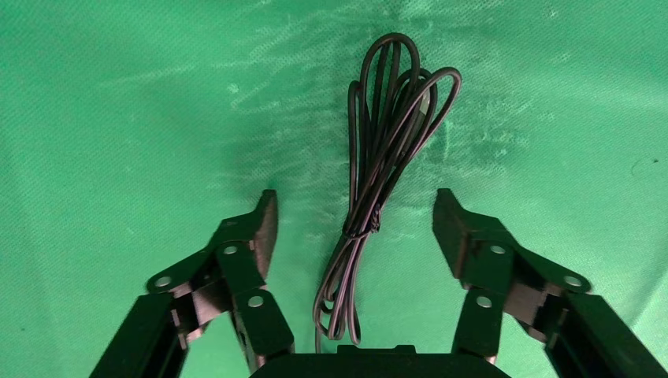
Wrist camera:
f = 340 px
Of pixel (398,327) and pixel (391,121), the shallower in depth is pixel (391,121).
The distance from the camera to pixel (151,61) is 0.15 m.
Measured from the camera, pixel (537,135) is 0.18 m away.
Comparing pixel (604,222) with pixel (252,227), the nearer to the camera is pixel (252,227).
The actual distance between pixel (151,61) and pixel (391,121) is close to 0.11 m.
